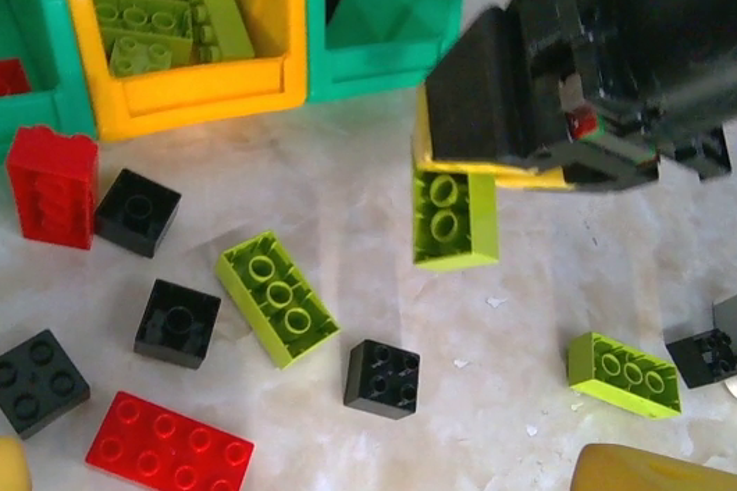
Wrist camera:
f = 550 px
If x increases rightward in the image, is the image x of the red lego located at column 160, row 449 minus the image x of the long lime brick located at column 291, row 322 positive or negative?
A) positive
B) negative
B) negative
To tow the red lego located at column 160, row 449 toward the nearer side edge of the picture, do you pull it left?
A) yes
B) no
A) yes
